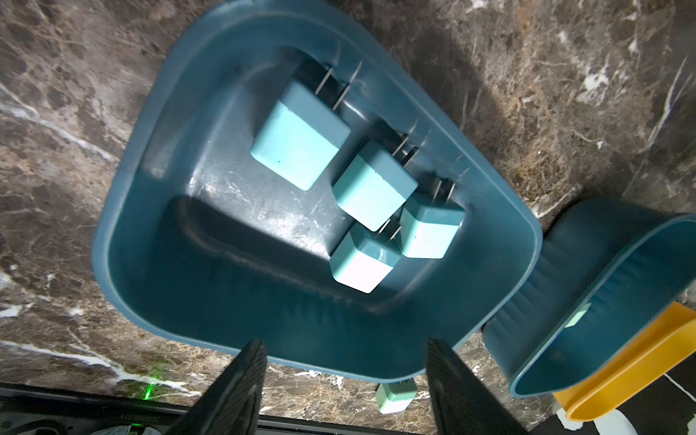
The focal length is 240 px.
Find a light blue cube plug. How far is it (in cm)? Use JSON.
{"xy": [301, 138], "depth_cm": 13.3}
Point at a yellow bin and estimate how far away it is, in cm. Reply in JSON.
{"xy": [620, 388], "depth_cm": 42.5}
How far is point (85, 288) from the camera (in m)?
0.170
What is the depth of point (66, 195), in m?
0.142
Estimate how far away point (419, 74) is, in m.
0.160
